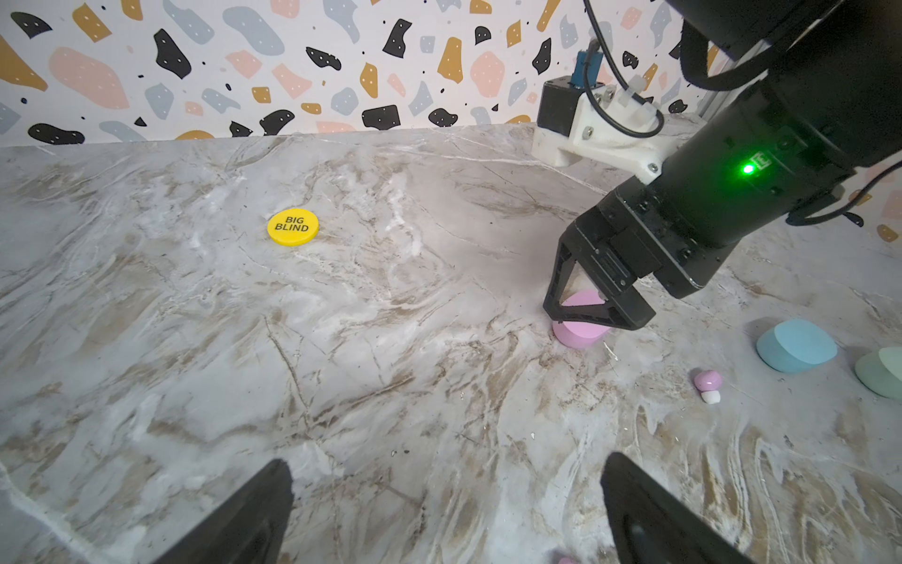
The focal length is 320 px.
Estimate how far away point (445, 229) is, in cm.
36.1
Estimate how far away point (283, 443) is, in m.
0.218
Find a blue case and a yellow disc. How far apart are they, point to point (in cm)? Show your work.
Blue case: at (795, 344), depth ≈ 28.2 cm
Yellow disc: at (292, 227), depth ≈ 33.1 cm
Difference in the image plane ≈ 48.8 cm
Depth difference = 33.1 - 28.2 = 4.9 cm
Distance = √(difference in the image plane² + depth difference²) = √(48.8² + 4.9²) = 49.0 cm
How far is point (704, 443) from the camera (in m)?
0.247
